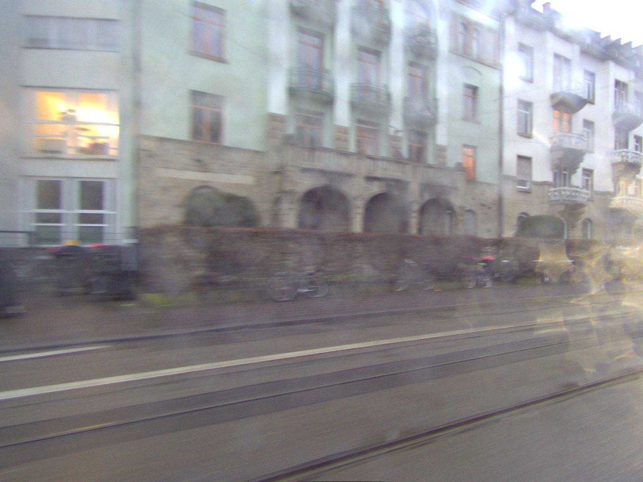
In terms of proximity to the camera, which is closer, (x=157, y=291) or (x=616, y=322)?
(x=616, y=322)

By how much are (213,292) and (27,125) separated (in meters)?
14.0

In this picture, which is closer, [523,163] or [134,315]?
[134,315]

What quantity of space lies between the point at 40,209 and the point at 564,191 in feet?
95.2

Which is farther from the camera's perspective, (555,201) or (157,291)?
(555,201)

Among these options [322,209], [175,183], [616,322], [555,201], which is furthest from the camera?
[555,201]

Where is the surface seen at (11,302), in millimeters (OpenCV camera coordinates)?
(-6475, 1243, 8728)

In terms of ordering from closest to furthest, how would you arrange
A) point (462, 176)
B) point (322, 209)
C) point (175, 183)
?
1. point (175, 183)
2. point (322, 209)
3. point (462, 176)

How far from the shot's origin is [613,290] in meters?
14.2

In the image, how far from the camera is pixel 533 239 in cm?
1661

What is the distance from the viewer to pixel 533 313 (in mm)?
9046

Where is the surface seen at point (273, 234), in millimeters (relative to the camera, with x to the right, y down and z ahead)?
(-1319, -176, 11216)

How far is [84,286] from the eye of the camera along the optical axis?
12071 mm

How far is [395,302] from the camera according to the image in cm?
1027

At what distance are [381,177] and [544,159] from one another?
14990mm

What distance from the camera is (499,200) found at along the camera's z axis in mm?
23888

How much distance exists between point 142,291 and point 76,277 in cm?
366

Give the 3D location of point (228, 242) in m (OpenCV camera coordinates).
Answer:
(-2.52, 0.03, 10.98)

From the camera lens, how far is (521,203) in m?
25.1

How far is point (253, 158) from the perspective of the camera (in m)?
17.0

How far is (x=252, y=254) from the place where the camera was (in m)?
11.0

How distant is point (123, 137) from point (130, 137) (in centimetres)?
20

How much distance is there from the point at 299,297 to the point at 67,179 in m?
13.2
